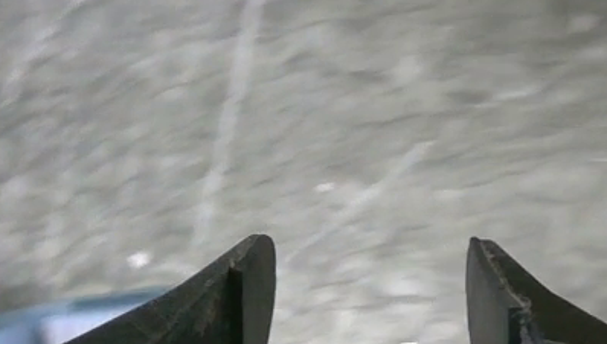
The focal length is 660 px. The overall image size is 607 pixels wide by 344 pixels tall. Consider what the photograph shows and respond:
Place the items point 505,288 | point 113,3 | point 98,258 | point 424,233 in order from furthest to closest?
1. point 98,258
2. point 113,3
3. point 424,233
4. point 505,288

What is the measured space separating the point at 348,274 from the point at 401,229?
0.101ft

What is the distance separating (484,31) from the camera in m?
0.24

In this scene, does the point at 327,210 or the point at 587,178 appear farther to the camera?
the point at 327,210

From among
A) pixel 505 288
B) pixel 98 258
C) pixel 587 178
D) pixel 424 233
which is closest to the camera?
pixel 505 288

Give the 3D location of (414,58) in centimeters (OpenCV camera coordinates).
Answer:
(4.3, -4.4, 25.1)

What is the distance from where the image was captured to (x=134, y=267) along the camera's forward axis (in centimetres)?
31.5

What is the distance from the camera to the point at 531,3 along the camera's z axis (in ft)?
0.76

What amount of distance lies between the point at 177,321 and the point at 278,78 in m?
0.18

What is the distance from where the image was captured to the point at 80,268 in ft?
1.07

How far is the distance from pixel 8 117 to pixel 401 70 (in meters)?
0.19

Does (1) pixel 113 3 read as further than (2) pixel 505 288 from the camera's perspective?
Yes

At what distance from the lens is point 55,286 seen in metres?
0.33

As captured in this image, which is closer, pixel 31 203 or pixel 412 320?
pixel 412 320

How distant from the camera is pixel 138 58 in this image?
0.30m

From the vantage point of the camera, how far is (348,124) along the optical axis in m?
0.27

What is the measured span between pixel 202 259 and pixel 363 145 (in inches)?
3.60

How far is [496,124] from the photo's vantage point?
24.3 centimetres

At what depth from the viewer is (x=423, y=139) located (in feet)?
0.83

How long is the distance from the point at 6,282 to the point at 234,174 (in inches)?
5.45

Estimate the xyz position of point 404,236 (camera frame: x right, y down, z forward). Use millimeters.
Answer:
(41, 26, 263)

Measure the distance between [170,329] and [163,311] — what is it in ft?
0.04

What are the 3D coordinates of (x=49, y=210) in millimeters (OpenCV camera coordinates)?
(-117, 18, 329)
